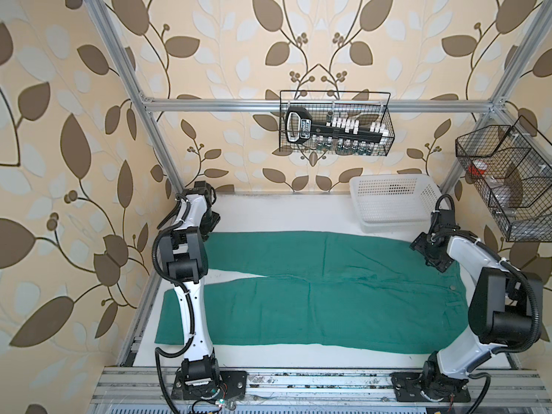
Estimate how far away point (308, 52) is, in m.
0.822
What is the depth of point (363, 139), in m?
0.850
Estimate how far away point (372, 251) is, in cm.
103.0
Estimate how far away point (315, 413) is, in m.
0.721
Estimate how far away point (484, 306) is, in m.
0.485
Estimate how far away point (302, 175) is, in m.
1.190
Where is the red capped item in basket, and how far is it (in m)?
(476, 168), 0.826 m
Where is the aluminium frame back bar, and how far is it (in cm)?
(265, 105), 91.9 cm
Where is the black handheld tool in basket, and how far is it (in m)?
(300, 126), 0.861 m
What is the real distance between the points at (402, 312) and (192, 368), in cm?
64.6
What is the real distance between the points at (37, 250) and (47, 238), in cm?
3.7
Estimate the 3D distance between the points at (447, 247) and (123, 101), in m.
1.050
